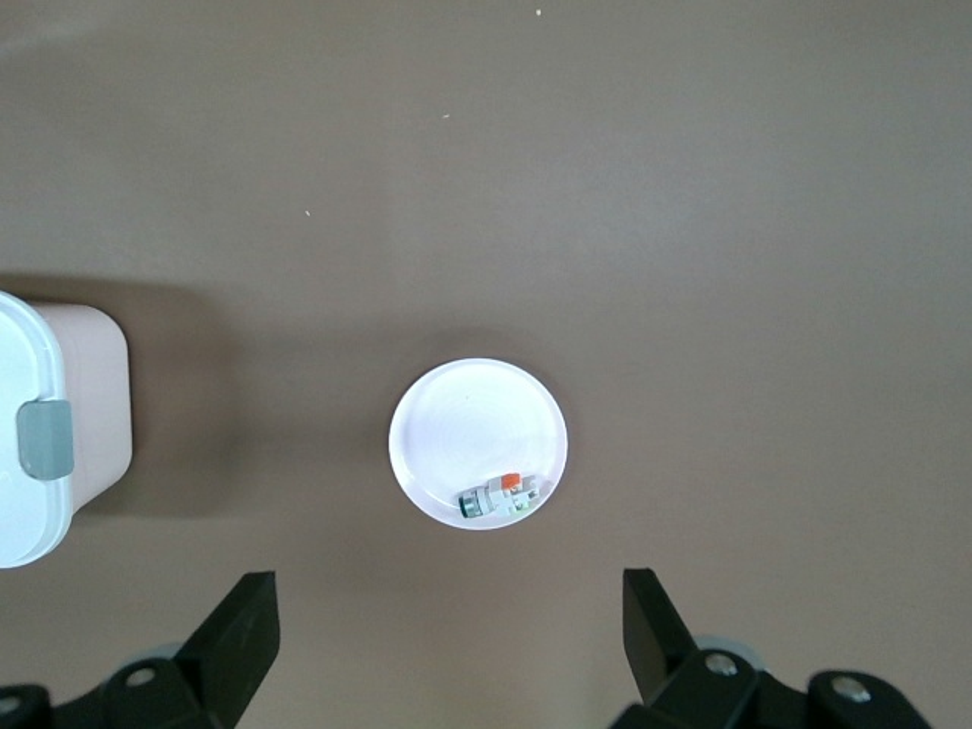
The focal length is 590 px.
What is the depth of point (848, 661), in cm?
65.8
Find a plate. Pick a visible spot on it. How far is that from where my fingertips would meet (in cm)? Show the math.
Where the fingertips would meet: pixel (450, 581), depth: about 16.4 cm
Plate: pixel (477, 421), depth: about 61.8 cm
Forward = object depth - fingertip depth = 61.8 - 16.4 = 45.4 cm
Right of the fingertips: about -0.2 cm
Down from the fingertips: about -0.3 cm
Distance = sqrt(forward^2 + right^2 + down^2) = sqrt(45.4^2 + (-0.2)^2 + (-0.3)^2) = 45.4 cm
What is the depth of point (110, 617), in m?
0.670
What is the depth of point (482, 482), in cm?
62.9
